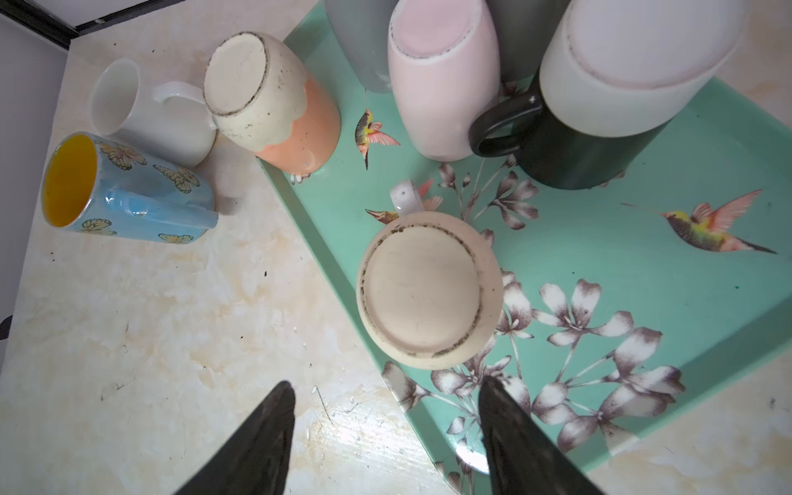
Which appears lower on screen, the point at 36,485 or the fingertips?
the point at 36,485
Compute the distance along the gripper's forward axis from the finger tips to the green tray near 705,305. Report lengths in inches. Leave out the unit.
3.1
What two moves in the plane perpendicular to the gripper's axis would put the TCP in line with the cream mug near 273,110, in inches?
3.3 to the left, 2.8 up
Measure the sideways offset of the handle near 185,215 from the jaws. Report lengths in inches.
7.3 to the left
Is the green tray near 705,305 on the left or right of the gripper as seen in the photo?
right
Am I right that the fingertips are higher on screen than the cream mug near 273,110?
nope
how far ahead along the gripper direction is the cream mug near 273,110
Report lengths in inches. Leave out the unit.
6.7
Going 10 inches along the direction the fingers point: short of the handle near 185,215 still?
nope
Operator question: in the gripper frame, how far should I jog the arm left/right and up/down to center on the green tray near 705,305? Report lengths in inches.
8.4 to the right, 1.3 down
